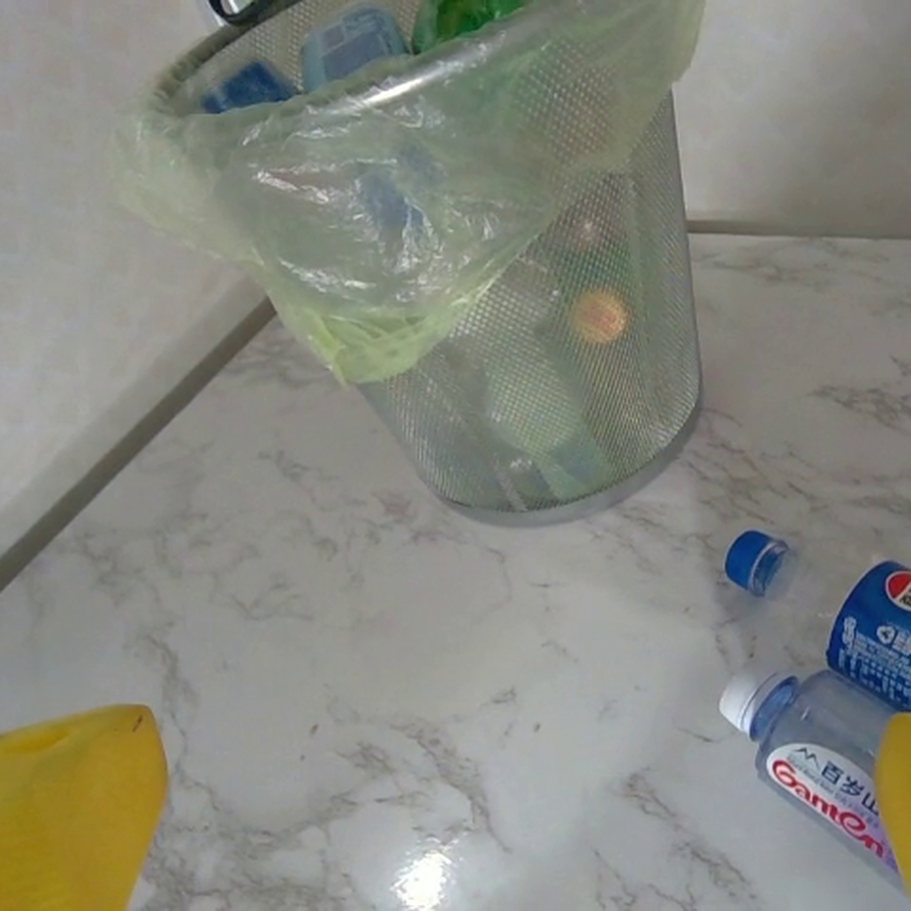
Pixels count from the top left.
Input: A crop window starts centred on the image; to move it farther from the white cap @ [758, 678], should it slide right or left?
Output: left
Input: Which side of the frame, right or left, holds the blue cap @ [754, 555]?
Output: right
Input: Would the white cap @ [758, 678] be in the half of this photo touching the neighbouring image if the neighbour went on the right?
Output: yes
